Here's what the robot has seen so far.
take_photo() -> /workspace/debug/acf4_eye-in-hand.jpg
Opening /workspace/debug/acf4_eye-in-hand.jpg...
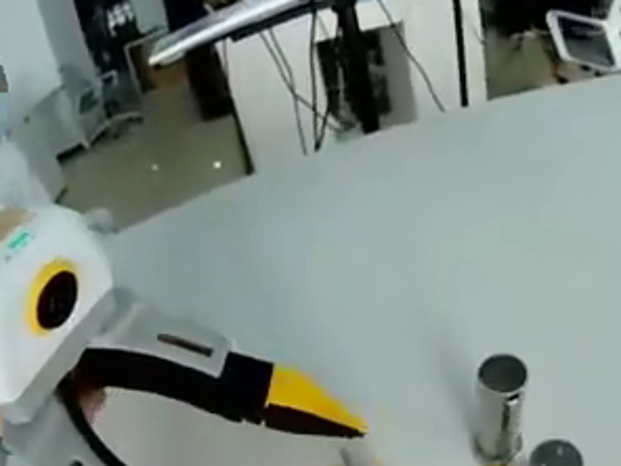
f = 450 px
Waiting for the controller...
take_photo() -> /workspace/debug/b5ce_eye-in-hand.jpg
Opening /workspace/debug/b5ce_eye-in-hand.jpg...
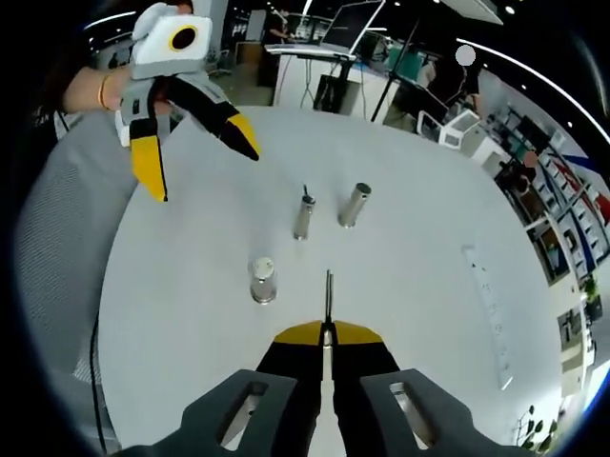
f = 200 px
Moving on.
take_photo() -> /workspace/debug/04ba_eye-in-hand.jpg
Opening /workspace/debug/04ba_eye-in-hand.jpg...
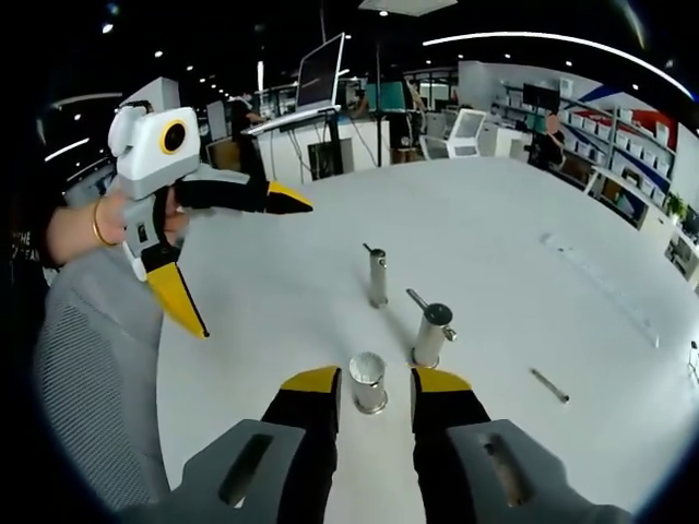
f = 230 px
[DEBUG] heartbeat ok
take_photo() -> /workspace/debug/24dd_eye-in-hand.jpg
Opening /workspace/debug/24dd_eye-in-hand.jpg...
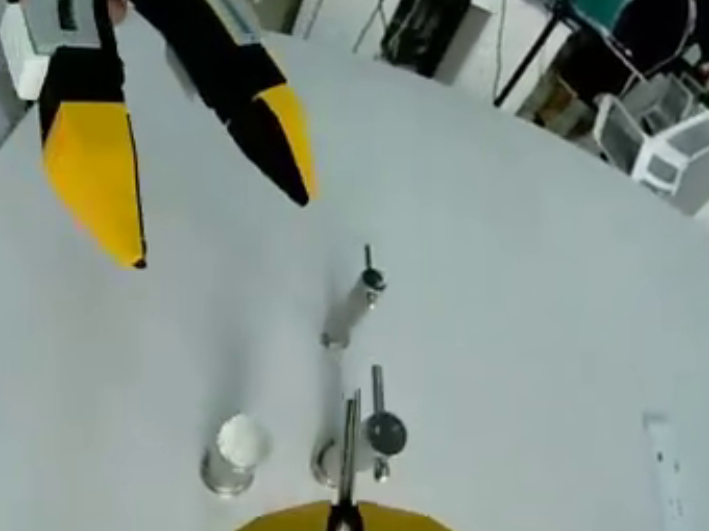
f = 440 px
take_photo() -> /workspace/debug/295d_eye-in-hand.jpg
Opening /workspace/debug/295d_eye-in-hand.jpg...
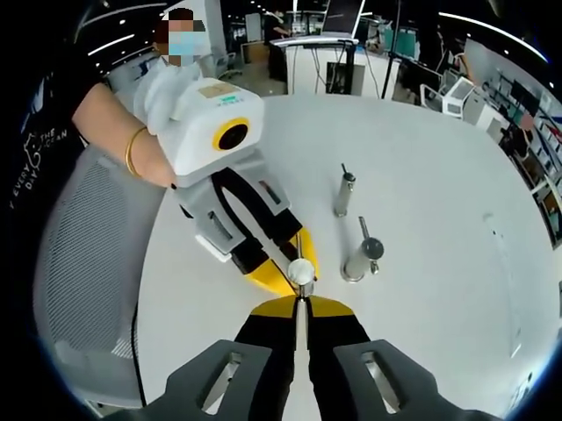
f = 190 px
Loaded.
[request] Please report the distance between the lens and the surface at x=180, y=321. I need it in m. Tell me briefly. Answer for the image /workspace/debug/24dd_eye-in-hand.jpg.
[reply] 0.231 metres from the camera.
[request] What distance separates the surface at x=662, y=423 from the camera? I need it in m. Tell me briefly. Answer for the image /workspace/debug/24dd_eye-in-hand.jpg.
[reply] The depth is 0.331 metres.
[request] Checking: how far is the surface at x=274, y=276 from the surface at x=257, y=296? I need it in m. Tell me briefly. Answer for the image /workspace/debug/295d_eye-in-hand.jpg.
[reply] Around 0.059 metres, point to point.
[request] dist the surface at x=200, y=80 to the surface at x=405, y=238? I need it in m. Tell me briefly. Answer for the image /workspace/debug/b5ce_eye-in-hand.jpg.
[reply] About 0.333 metres, straight-line.
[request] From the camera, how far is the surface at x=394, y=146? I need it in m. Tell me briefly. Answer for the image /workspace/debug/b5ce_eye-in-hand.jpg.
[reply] Roughly 0.466 metres from the viewpoint.
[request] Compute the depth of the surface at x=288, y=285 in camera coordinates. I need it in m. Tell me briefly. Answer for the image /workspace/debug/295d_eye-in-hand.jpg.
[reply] Approximately 0.139 metres.
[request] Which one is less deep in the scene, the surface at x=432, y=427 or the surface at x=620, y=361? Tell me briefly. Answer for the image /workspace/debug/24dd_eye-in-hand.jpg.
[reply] Should be the surface at x=432, y=427.
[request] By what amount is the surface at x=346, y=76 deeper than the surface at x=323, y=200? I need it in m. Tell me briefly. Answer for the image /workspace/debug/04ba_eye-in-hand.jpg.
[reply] Depth difference is 2.624 metres.
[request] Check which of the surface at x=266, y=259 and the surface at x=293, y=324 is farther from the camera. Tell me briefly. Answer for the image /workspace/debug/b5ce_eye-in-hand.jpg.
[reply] The surface at x=293, y=324 is the more distant one.
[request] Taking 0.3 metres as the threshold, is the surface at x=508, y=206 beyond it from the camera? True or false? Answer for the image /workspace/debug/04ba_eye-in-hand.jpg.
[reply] True
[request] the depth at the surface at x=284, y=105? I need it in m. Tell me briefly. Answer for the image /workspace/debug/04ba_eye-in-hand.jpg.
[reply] It's about 3.599 metres away.
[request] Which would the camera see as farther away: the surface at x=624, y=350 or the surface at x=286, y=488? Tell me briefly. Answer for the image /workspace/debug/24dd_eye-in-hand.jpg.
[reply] The surface at x=624, y=350 is the farther one.
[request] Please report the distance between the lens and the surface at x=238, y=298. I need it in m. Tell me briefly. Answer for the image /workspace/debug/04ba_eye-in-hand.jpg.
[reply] Looks like 0.246 metres.
